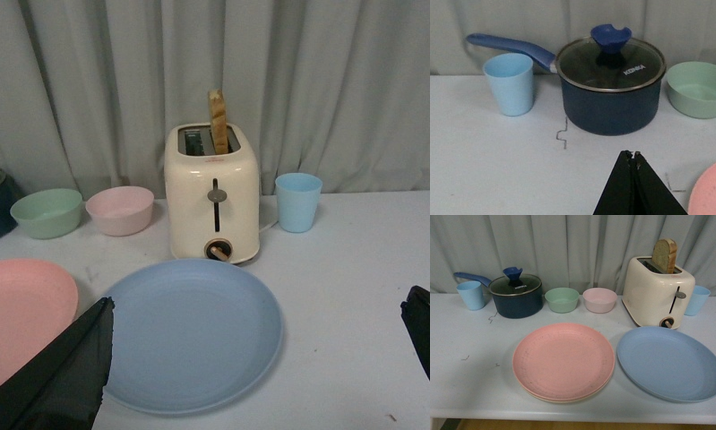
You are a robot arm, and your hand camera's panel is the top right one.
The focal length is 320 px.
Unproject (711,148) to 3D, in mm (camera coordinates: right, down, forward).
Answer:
(200, 59, 451)

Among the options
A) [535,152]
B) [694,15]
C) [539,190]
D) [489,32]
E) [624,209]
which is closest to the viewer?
[624,209]

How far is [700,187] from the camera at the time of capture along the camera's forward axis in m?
0.359

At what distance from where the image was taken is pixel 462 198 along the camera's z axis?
1.346 feet

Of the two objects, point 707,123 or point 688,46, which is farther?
point 688,46

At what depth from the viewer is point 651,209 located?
74 millimetres

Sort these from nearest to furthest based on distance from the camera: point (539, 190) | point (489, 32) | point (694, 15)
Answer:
point (539, 190)
point (694, 15)
point (489, 32)

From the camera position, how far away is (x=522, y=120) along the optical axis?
52.3 cm

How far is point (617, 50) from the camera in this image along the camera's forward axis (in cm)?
46.0

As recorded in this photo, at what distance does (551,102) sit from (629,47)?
16.5 cm

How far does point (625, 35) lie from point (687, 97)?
0.449ft

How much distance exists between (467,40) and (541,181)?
0.940 ft

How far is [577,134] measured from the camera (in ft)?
1.606

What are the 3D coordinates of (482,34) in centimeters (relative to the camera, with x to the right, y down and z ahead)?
(-15.5, -12.6, 55.2)

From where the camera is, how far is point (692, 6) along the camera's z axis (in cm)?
49.3

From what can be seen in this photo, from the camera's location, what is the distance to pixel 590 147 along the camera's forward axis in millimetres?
468

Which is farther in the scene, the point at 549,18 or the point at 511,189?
the point at 549,18

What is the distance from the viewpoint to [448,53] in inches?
23.08

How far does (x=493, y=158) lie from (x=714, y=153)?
1.023ft

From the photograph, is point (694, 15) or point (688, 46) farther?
point (688, 46)

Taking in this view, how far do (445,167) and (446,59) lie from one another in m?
0.231

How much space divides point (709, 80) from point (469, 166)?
41.9cm

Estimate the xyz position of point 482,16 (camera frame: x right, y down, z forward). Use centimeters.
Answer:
(-15.0, -15.3, 53.2)
